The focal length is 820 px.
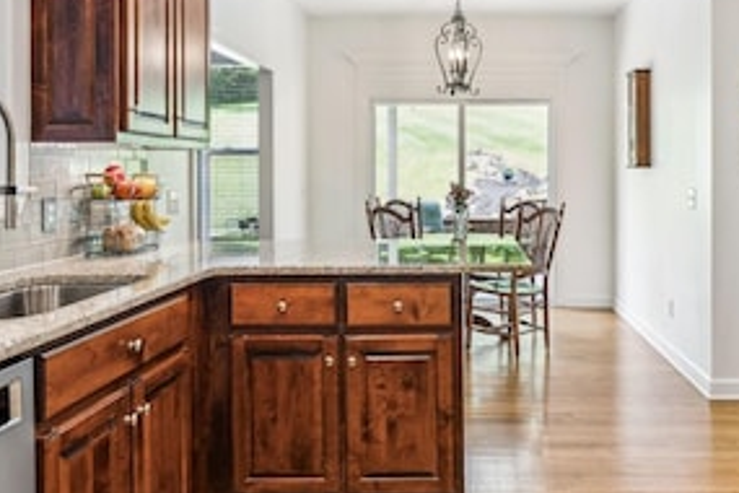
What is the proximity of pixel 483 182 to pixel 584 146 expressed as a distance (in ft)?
3.10

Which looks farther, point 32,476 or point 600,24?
point 600,24

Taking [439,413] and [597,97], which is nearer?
[439,413]

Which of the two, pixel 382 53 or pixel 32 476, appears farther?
pixel 382 53

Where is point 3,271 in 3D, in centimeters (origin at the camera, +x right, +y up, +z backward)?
(-114, -7, -279)

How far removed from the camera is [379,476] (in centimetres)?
293

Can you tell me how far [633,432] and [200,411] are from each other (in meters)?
2.01

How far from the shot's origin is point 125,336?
89.6 inches

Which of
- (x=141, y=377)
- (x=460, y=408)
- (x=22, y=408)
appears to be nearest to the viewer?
(x=22, y=408)

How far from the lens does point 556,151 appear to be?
703 cm

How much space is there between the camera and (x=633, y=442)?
3640mm

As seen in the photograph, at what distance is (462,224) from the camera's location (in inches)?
153

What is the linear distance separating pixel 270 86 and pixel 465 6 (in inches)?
69.6

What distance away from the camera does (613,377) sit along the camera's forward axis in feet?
15.6

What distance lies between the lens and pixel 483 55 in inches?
277

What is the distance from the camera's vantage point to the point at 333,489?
9.69 ft

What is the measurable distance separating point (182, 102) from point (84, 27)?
63 centimetres

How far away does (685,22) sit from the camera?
466cm

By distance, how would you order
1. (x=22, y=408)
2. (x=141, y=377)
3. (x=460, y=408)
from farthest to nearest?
(x=460, y=408)
(x=141, y=377)
(x=22, y=408)

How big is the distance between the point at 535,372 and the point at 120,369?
319cm

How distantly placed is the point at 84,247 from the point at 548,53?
4834 millimetres

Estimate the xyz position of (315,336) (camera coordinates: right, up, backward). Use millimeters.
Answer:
(-172, -298, -2886)

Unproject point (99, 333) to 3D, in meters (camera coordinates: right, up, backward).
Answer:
(-0.65, -0.20, -2.13)
